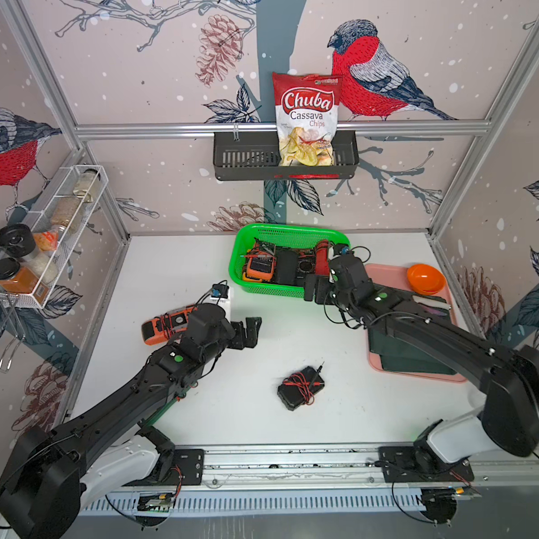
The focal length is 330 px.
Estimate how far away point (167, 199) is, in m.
1.17
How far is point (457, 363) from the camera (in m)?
0.49
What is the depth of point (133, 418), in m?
0.50
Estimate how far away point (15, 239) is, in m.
0.63
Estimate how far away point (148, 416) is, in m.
0.80
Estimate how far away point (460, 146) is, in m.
1.04
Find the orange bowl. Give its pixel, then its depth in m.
(423, 278), 1.054 m
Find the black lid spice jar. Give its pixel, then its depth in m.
(15, 239), 0.627 m
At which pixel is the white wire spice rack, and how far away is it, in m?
(57, 224), 0.768 m
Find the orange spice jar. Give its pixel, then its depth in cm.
(11, 277), 60.2 cm
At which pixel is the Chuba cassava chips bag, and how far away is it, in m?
(306, 106), 0.830 m
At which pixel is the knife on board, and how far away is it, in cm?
(437, 302), 101.7 cm
